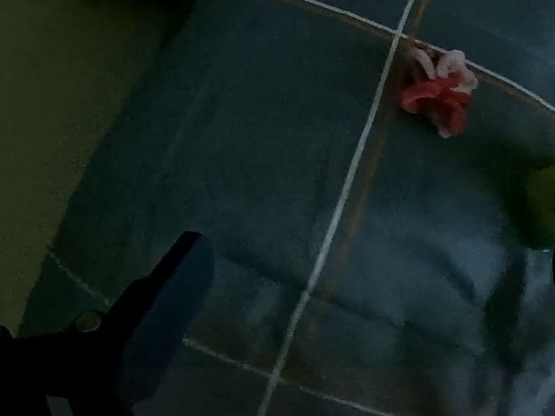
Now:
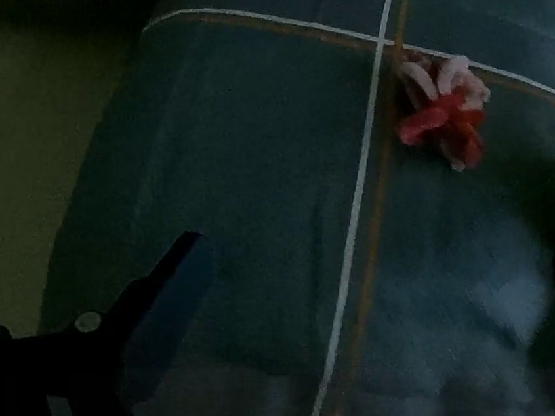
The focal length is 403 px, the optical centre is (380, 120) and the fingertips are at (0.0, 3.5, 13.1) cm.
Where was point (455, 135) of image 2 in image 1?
[445, 108]
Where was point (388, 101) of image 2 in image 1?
[397, 79]
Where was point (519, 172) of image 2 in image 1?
[495, 152]
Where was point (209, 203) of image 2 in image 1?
[236, 135]
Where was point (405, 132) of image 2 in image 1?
[405, 99]
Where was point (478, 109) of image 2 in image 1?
[467, 93]
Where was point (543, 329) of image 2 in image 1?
[500, 287]
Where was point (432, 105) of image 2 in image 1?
[430, 81]
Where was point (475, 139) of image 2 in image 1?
[460, 115]
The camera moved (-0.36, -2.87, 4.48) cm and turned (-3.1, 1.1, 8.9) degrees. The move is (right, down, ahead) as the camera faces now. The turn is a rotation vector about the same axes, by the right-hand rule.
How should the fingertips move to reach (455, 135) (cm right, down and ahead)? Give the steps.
Same point in image 1: (445, 108)
Lens distortion: small
Without the rotation = (445, 108) rotated by (3.1, -1.1, -8.9) degrees = (433, 77)
Shift in y = 77 − 135 = -58 px
Pixels from centre = 77 − 120 = -43 px
Depth = (focal length × move down − pixels from centre × move ahead) / shift = (403 × (-2.87) − (-43) × 4.48) / (-58) = (-1156.61 − (-192.64)) / (-58) = -963.97 / (-58) = 16.6 cm
Right of the camera = (x − centre x) × depth / focal length = (455 − 380) × 16.6 / 403 = 3.1 cm
Down from the camera = (y − centre y) × depth / focal length = (135 − 120) × 16.6 / 403 = 0.6 cm
From the fingertips = (right, down, depth) − fingertips = (3.1, 0.6, 16.6) − (0.0, 3.5, 13.1) = (3.1, -2.9, 3.5) cm
Between the fingers? no
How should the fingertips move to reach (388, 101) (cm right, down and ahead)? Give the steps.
Same point in image 1: (397, 79)
Lens distortion: small
Without the rotation = (397, 79) rotated by (3.1, -1.1, -8.9) degrees = (381, 55)
Shift in y = 55 − 101 = -46 px
Pixels from centre = 55 − 120 = -65 px
Depth = (focal length × move down − pixels from centre × move ahead) / shift = (403 × (-2.87) − (-65) × 4.48) / (-46) = (-1156.61 − (-291.2)) / (-46) = -865.41 / (-46) = 18.8 cm
Right of the camera = (x − centre x) × depth / focal length = (388 − 380) × 18.8 / 403 = 0.4 cm
Down from the camera = (y − centre y) × depth / focal length = (101 − 120) × 18.8 / 403 = -0.9 cm
From the fingertips = (right, down, depth) − fingertips = (0.4, -0.9, 18.8) − (0.0, 3.5, 13.1) = (0.4, -4.4, 5.7) cm
Between the fingers? no
